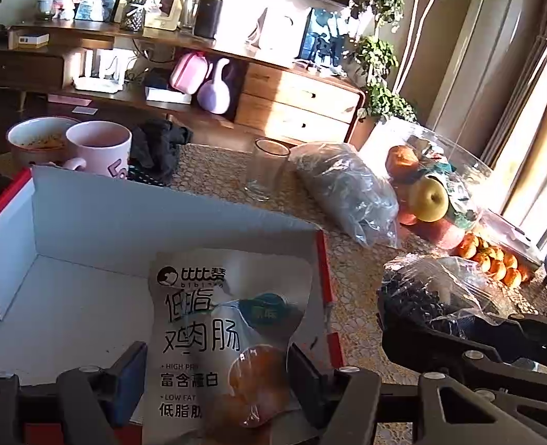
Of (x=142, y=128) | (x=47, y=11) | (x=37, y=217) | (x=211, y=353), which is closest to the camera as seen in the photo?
(x=211, y=353)

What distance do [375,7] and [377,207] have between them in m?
1.373

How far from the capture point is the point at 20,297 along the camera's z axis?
1.001 ft

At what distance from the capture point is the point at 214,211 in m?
0.338

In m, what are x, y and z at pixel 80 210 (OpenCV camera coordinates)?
(-0.177, -0.014, 0.330)

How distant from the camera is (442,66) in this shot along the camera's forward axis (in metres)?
1.672

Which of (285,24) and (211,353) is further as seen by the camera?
(285,24)

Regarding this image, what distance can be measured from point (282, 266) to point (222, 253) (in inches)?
0.99

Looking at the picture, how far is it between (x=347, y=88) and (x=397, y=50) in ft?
1.168

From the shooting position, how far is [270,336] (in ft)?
0.466

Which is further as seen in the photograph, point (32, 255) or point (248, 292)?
point (32, 255)

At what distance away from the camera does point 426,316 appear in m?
0.152

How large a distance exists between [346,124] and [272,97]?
0.350 m

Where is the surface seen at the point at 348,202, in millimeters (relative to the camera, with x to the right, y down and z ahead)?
(106, -29, 548)

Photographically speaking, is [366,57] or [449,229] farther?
[366,57]

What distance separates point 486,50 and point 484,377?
179.4cm

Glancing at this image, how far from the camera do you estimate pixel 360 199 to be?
21.19 inches

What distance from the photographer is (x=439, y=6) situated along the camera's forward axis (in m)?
1.516

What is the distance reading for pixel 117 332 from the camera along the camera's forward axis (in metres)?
0.312

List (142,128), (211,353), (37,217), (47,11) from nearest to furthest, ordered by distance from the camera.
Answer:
(211,353) → (37,217) → (142,128) → (47,11)

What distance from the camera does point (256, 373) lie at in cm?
12.8

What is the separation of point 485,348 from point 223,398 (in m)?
0.096

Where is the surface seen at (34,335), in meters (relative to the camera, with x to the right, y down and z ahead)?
(-0.204, 0.095, 0.280)
